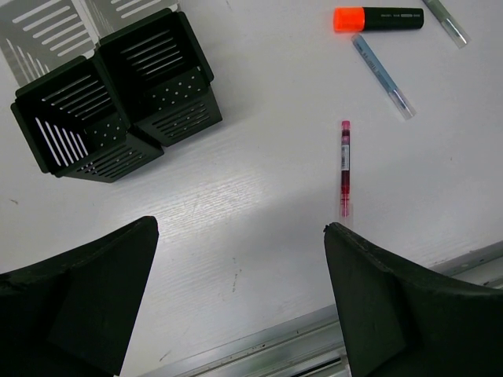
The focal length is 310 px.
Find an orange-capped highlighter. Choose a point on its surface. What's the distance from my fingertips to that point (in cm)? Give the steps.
Where the fingertips would meet: at (238, 225), depth ≈ 14.9 cm
Orange-capped highlighter: at (362, 19), depth ≈ 35.7 cm
Forward = object depth - fingertip depth = 35.7 - 14.9 = 20.8 cm
Right of the fingertips ≈ 13.6 cm
Down from the fingertips ≈ -21.8 cm
Straight-line distance = sqrt(forward^2 + right^2 + down^2) = sqrt(20.8^2 + 13.6^2 + (-21.8)^2) = 33.1 cm
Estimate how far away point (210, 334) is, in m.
0.354
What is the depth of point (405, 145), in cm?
36.3
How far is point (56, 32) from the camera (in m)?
0.322
